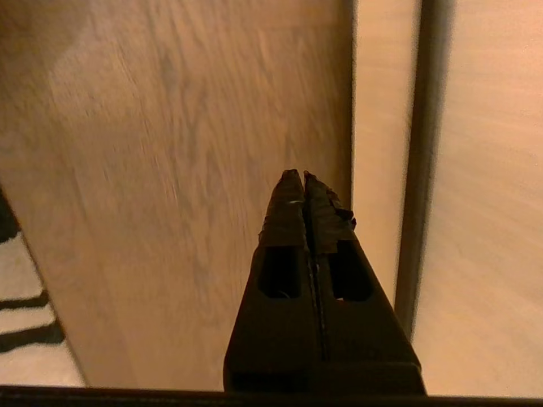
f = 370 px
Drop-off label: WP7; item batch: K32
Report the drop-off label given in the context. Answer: The drop-off label is WP7.
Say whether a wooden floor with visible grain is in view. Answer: Yes, a brown floor with visible wood grain is in view.
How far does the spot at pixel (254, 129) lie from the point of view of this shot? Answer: That's 532 millimeters.
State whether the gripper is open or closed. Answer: The gripper is closed, with its two fingers together.
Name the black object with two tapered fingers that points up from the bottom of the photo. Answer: A robot gripper
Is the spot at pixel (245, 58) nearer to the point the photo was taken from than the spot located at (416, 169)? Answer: No.
